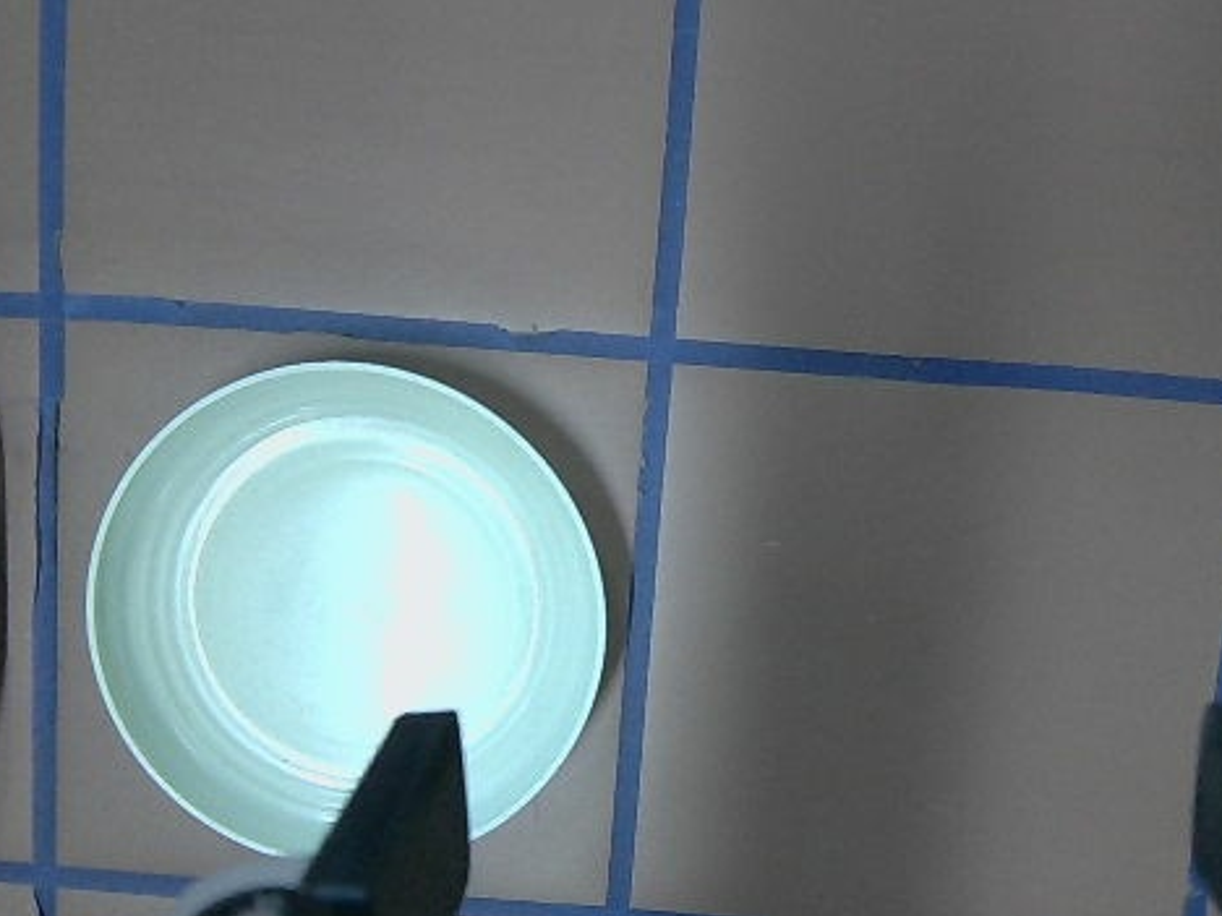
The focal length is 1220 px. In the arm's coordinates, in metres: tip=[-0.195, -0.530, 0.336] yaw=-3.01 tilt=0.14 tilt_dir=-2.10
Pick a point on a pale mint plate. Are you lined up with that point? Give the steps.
Pale mint plate: at (348, 606)
Where the gripper would land: (716, 473)
Gap right in the image ≈ -0.145 m
Gap up in the image ≈ -0.051 m
Image right, in the arm's axes = (cos(yaw), sin(yaw)) = (cos(-3.01), sin(-3.01)) = (-0.991, -0.131)
Image up, in the arm's axes = (-sin(yaw), cos(yaw)) = (0.131, -0.991)
Move = gap right · image right + gap up · image up = -0.145 · (-0.991, -0.131) + (-0.051) · (0.131, -0.991) = (0.137, 0.070) m
Target = tip + move = (-0.195, -0.530) + (0.137, 0.070) = (-0.058, -0.460) m
Length of the move = √(0.137² + 0.070²) = 0.154 m
Lined up (within 0.02 m)? 0.154 ≥ 0.02, so no
